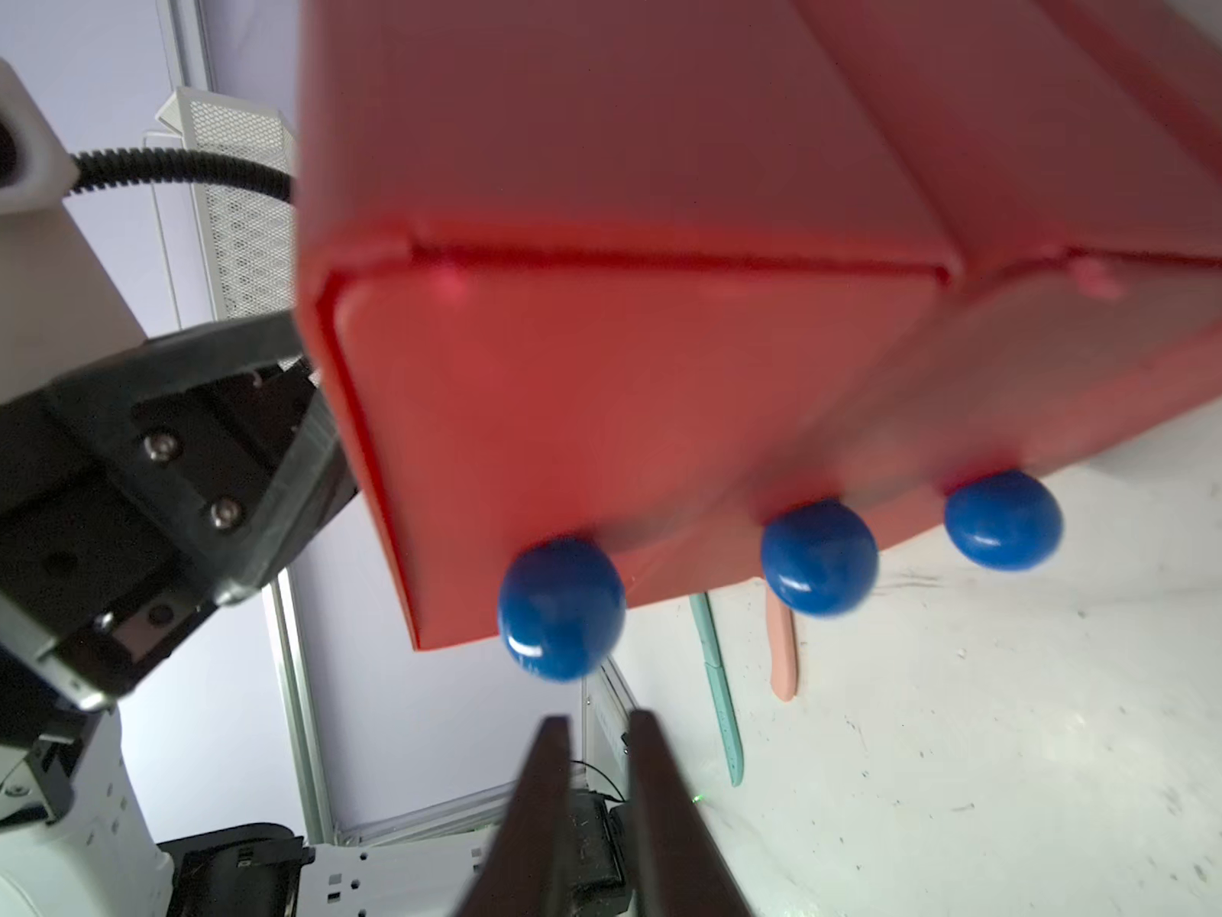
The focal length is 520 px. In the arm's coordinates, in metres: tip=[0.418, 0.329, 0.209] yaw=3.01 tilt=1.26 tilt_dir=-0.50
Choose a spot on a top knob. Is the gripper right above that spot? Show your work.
Top knob: pixel (561, 607)
Spot straight below the gripper: (1190, 607)
Error right in the image ≈ -0.021 m
Error up in the image ≈ 0.015 m
Image right, in the arm's axes = (cos(yaw), sin(yaw)) = (cos(3.01), sin(3.01)) = (-0.991, 0.131)
Image up, in the arm's axes = (-sin(yaw), cos(yaw)) = (-0.131, -0.991)
Move = error right · image right + error up · image up = -0.021 · (-0.991, 0.131) + 0.015 · (-0.131, -0.991) = (0.019, -0.018) m
Goal = tip + move = (0.418, 0.329) + (0.019, -0.018) = (0.437, 0.311) m
Distance to move = √(0.019² + (-0.018)²) = 0.026 m
Lined up (within 0.02 m)? 0.026 ≥ 0.02, so no
